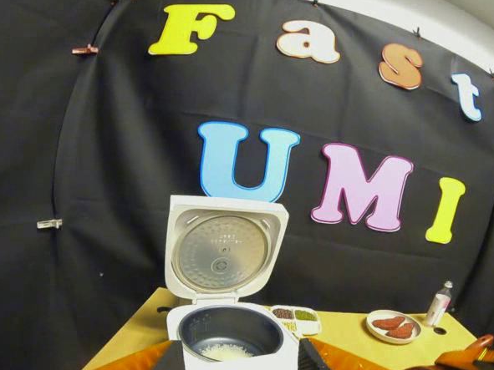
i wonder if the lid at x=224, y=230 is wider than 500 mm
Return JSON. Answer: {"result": false}
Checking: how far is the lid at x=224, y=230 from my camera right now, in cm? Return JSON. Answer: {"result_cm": 51.1}
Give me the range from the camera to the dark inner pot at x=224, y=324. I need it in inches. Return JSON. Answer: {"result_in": 21.5}
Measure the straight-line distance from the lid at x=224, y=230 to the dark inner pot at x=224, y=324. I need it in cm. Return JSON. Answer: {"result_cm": 23.9}
